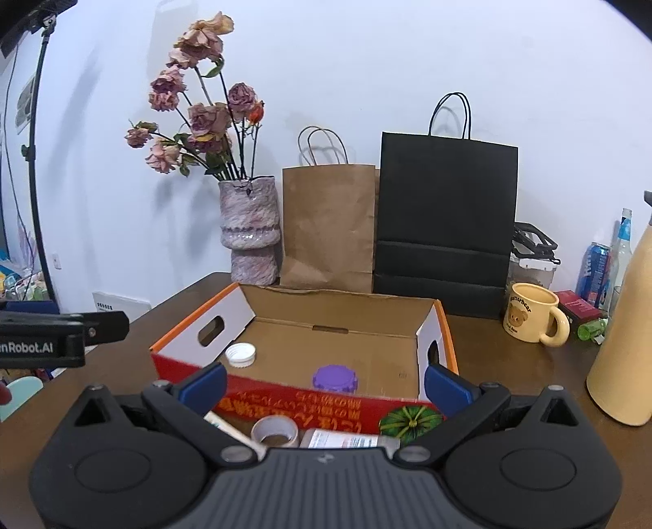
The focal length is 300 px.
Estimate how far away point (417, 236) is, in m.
0.517
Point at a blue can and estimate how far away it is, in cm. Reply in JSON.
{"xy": [587, 289], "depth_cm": 50.2}
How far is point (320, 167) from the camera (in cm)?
57.3
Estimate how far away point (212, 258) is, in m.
0.792
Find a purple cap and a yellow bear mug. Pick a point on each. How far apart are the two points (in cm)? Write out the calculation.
Purple cap: at (340, 379), depth ≈ 34.6 cm
Yellow bear mug: at (533, 309), depth ≈ 41.5 cm
Gap in the image plane ≈ 33.2 cm
Depth gap = 41.5 - 34.6 = 6.9 cm
Distance = √(gap in the image plane² + depth gap²) = √(33.2² + 6.9²) = 33.9 cm
